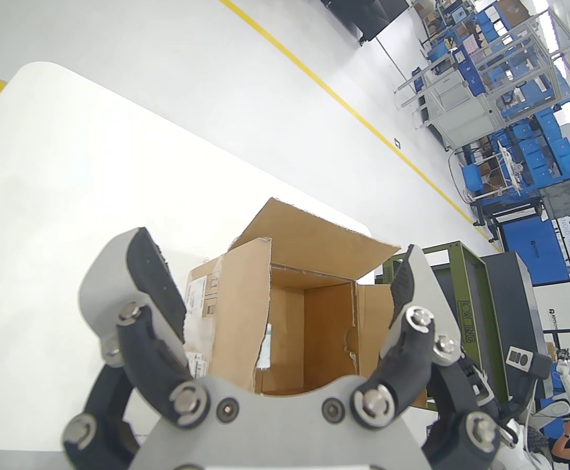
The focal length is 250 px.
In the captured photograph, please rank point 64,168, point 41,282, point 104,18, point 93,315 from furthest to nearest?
point 104,18, point 64,168, point 41,282, point 93,315

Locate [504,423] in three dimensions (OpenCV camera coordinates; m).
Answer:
(0.329, 0.282, 0.339)

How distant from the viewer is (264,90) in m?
1.709

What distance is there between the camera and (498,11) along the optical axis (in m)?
4.458

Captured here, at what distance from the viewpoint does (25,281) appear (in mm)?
330

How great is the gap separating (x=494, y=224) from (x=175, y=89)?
19.847ft

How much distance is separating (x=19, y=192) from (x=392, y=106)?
374.8 cm

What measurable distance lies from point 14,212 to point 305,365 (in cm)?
62.3

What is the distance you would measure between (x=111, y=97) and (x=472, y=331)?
1.298m

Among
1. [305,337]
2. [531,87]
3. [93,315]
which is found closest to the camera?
[93,315]

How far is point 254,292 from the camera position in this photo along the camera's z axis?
0.880 ft

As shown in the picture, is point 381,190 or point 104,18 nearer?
point 104,18

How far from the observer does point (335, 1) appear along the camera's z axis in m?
2.696

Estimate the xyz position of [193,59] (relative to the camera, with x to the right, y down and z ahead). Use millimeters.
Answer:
(-524, -1011, 1382)

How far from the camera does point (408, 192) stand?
284.2cm

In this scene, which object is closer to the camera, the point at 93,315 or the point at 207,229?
the point at 93,315

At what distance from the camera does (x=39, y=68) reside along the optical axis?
0.396m

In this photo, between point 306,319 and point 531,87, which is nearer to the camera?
point 306,319

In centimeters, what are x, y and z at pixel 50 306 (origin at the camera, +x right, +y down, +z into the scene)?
(-34.3, 10.4, 34.2)

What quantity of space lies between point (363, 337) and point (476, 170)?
208.45 inches

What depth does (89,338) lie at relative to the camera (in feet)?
1.183

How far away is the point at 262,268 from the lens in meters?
0.272

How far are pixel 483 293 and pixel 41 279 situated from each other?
5.123 feet
